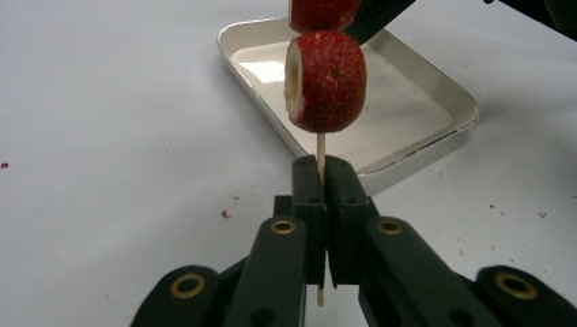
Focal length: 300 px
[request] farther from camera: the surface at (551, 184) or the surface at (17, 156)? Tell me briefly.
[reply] I'd go with the surface at (551, 184).
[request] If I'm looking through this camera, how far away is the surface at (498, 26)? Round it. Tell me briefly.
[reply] The surface at (498, 26) sits about 15 inches away.
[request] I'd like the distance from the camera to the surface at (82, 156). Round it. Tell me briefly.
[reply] Roughly 6 inches from the viewpoint.
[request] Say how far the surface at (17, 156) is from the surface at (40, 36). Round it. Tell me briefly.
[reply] They're about 4 inches apart.
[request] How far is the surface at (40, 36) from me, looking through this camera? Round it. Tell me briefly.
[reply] The surface at (40, 36) sits about 8 inches away.
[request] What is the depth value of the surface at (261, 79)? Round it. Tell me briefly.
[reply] It's about 8 inches away.
